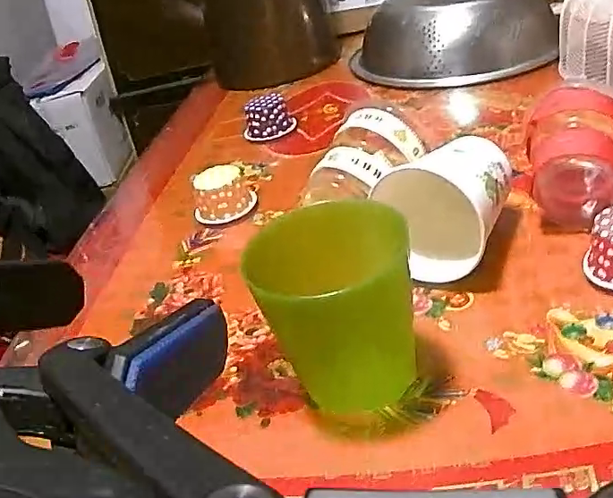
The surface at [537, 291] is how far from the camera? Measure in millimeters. The camera is 357 millimeters from the surface at [537, 291].
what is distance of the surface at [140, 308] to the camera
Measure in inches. The surface at [140, 308] sits about 17.2 inches away.
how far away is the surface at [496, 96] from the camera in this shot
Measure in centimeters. 59.5 centimeters from the camera.
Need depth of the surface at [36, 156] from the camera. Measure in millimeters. Roughly 1178 millimeters from the viewpoint.
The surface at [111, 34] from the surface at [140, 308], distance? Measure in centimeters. I'd say 112.3 centimeters.
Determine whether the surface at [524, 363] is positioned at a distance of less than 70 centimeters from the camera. Yep
